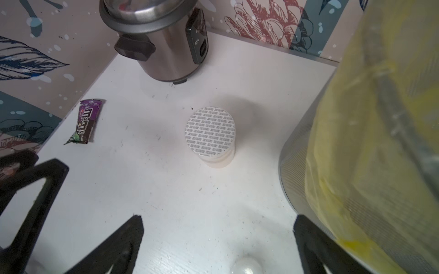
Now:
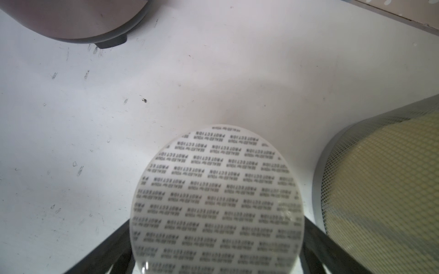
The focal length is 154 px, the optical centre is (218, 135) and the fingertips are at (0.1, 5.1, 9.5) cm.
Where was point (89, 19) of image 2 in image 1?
[175, 73]
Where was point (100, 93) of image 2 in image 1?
[172, 104]
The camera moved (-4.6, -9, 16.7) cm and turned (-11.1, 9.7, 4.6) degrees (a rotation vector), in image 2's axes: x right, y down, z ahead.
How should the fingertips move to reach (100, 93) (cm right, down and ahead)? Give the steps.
Match in image 1: (172, 104)
Lens distortion: small
Corrected for the turn = (172, 104) rotated by (11.1, -9.7, -4.6) degrees = (134, 73)
Disparity in x = 134 - 100 = 34 px
Pixels from centre = 134 - 218 = -84 px
Depth = (focal length * move right - pixels from centre * move ahead) / disparity = (154 * (-4.6) - (-84) * 16.7) / 34 = (-708.4 - (-1402.8)) / 34 = 694.4 / 34 = 20.4 cm
Right of the camera ~ -15.7 cm
Down from the camera ~ -5.2 cm
From the fingertips = (right, down, depth) - fingertips = (-15.7, -5.2, 20.4) - (0.1, 5.1, 9.5) = (-15.8, -10.3, 10.9) cm
Between the fingers? no
